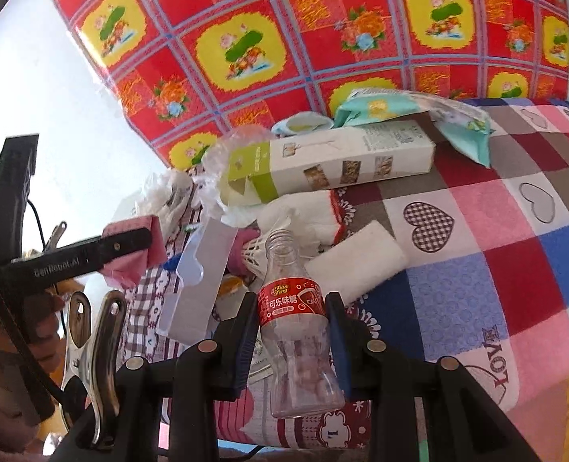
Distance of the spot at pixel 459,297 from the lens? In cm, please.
15.9cm

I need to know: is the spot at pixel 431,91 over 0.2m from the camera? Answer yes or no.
yes

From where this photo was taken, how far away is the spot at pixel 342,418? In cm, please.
13.9cm

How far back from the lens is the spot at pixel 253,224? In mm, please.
265mm

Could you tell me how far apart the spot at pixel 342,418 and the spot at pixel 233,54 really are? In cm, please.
41.8cm

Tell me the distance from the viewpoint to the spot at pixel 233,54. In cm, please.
27.2cm

